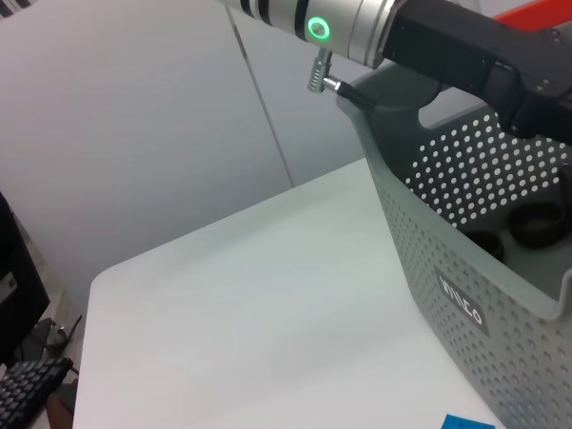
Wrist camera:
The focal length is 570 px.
Prompt: How far is the surface at <292, 226> from where the picture was taken?
Response: Maybe 66.2cm.

Prompt: From the camera's point of view, is the surface at <395, 340> more than 20cm away?
Response: yes

Prompt: Which is farther away in this picture, the surface at <404, 179> or the surface at <151, 18>?
Response: My answer is the surface at <151, 18>.

Prompt: I need the actual distance from the surface at <40, 303> to the surface at <395, 340>, not the on-screen one.
Response: roughly 69.7cm

Prompt: Need the closer of the surface at <40, 303> and the surface at <389, 344> to the camera.
Response: The surface at <389, 344>, I think.

Prompt: Range to the surface at <554, 246>?
Response: About 47.6cm.

